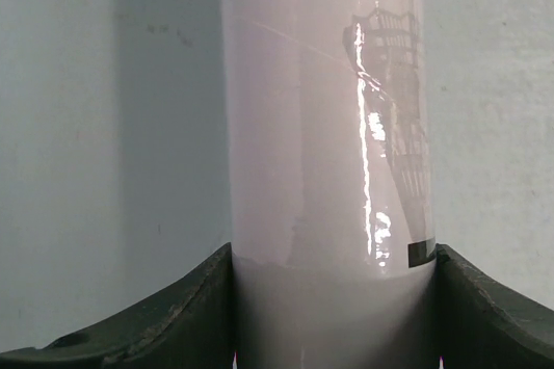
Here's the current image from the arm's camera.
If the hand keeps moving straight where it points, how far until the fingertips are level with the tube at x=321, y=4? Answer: 2.2 centimetres.
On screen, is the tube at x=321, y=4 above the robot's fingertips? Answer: Yes.
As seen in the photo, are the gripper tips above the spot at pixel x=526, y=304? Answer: Yes.
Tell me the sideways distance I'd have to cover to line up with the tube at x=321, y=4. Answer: Left by 0.4 centimetres.
